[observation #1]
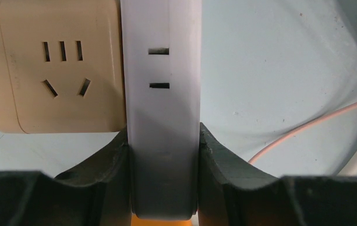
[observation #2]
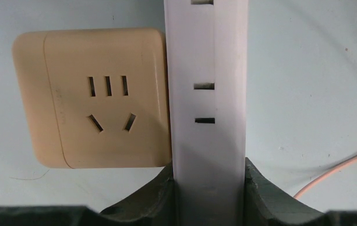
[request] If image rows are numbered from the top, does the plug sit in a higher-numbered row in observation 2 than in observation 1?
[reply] yes
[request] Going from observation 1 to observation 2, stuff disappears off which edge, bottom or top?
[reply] bottom
